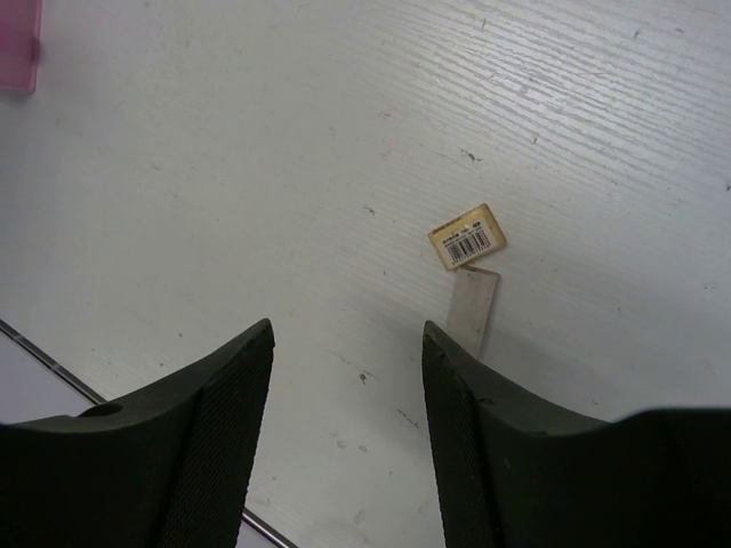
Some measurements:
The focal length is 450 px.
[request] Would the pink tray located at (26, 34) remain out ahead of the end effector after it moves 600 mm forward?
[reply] No
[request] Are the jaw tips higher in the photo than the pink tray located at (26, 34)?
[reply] No
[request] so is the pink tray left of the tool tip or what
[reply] Yes
